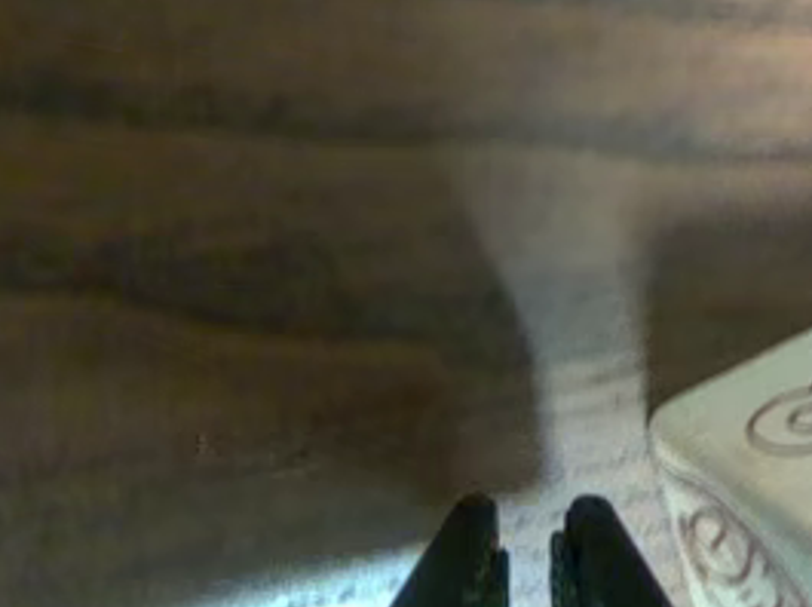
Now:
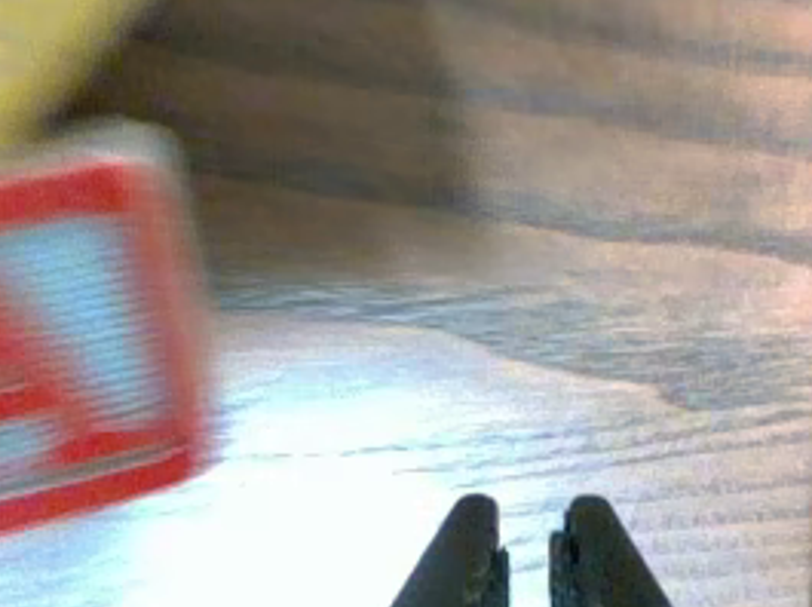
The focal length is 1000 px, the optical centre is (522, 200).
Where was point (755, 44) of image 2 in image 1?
out of view
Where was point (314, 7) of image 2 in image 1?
out of view
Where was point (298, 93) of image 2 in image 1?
out of view
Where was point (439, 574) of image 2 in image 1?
on the gripper
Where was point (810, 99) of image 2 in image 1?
out of view
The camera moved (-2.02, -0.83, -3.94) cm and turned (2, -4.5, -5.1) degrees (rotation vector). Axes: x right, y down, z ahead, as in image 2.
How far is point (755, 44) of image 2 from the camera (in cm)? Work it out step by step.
Same point in image 1: out of view, so can't triangulate
Depth ≈ 13.2 cm
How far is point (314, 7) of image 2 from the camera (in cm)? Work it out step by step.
Same point in image 1: out of view, so can't triangulate
Depth ≈ 11.3 cm
